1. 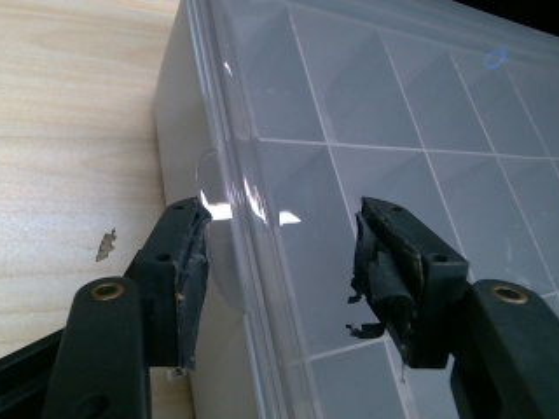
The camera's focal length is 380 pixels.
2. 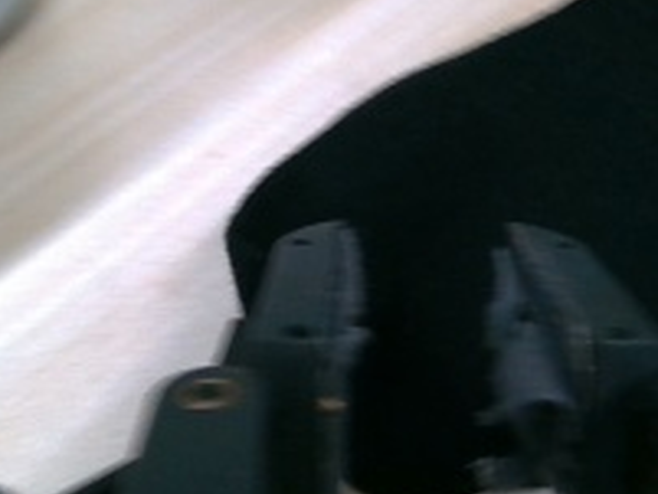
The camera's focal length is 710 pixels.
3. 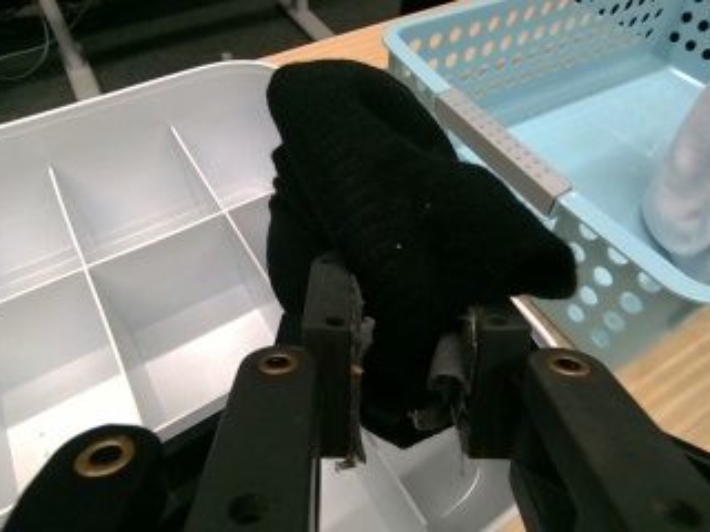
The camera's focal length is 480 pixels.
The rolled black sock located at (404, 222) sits 9.2 cm from the camera.
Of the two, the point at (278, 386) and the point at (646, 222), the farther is the point at (646, 222).
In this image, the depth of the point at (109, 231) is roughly 26.9 cm.
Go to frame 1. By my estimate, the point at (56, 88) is 17.3 cm from the camera.
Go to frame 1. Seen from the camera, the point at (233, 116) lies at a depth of 10.6 cm.
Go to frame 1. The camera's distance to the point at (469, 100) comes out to 23.6 cm.
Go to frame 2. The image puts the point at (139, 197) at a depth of 14.4 cm.
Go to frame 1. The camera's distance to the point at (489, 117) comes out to 24.1 cm.
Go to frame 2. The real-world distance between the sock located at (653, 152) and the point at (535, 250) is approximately 6.8 cm.
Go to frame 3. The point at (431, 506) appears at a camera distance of 19.0 cm.
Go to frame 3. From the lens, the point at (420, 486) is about 19.5 cm away.
